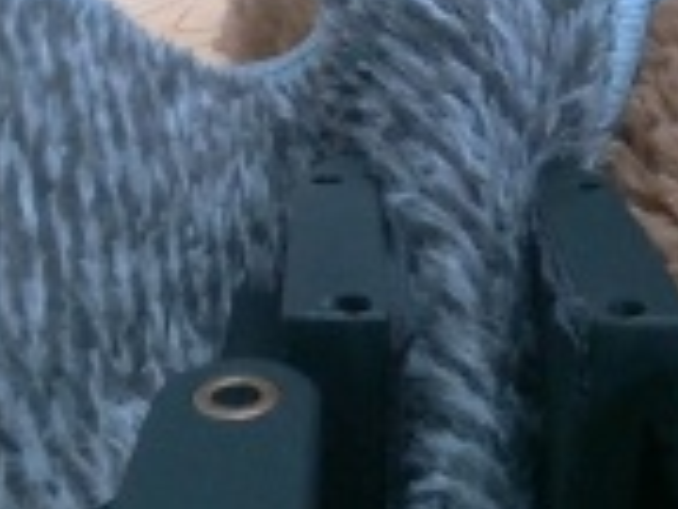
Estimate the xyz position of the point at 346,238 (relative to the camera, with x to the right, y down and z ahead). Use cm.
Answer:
(0.1, -0.1, 9.2)

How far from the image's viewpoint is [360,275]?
0.283 feet

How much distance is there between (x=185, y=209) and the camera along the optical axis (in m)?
0.116

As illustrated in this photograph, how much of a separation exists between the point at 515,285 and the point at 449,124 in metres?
0.018

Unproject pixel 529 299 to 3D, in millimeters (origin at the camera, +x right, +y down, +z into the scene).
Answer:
(18, 4, 97)

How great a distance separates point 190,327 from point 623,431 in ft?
0.162

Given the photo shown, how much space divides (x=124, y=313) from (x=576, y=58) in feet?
0.185

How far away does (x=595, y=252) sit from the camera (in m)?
0.090

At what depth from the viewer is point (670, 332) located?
0.262ft

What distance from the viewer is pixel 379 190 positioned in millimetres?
102

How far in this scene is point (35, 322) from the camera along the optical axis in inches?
4.19

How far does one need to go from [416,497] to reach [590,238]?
2.8cm

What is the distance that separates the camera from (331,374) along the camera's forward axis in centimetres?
8.2

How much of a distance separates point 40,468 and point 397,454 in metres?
0.038

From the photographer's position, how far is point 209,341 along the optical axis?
11.1 centimetres

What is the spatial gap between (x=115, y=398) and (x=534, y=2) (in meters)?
0.061

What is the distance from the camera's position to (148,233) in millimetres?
114

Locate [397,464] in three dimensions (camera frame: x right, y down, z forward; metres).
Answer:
(0.005, 0.018, 0.089)
